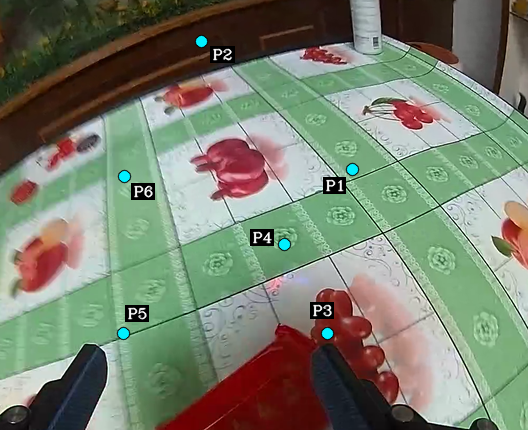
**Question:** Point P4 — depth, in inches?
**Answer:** 9.0 inches

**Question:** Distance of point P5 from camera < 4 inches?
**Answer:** no

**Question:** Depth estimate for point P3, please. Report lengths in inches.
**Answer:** 7.1 inches

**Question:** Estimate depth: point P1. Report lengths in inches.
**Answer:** 10.7 inches

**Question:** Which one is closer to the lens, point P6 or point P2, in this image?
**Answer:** point P6

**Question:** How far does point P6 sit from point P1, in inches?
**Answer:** 8.8 inches

